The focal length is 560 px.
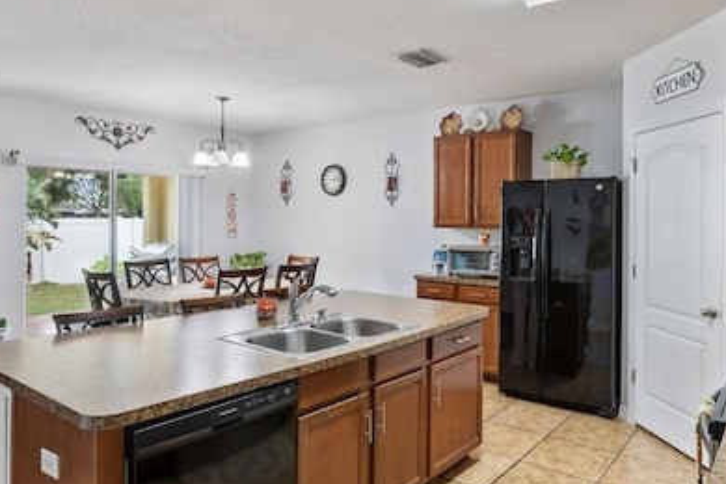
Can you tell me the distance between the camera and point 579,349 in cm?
405

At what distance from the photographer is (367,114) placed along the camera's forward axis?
19.7 feet

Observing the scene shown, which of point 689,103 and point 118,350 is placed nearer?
point 118,350

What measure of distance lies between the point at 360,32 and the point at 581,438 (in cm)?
294

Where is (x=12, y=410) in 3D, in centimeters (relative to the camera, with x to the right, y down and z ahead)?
(-118, 57, 202)

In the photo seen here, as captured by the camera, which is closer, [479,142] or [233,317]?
[233,317]

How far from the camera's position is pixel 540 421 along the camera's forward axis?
3927 millimetres

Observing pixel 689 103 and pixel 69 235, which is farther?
pixel 69 235

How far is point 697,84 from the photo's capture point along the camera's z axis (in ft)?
10.1

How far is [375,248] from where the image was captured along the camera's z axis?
6233 mm

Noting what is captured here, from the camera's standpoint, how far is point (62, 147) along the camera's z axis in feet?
18.6

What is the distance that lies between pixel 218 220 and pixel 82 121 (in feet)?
6.32

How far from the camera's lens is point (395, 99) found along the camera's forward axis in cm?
522

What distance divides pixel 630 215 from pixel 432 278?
187 centimetres

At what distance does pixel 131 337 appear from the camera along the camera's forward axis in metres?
2.60

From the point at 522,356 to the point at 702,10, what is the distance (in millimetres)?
2691

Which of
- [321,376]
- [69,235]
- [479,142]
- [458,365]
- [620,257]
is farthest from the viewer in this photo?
[69,235]

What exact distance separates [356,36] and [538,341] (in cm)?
261

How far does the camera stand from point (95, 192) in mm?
6131

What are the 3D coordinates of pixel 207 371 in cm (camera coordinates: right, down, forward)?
(-54, 45, 204)

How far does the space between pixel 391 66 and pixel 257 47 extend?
986 millimetres

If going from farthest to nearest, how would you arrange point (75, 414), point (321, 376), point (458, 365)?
point (458, 365), point (321, 376), point (75, 414)

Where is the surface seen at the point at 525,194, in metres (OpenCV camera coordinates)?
(1.29, -0.38, 4.30)
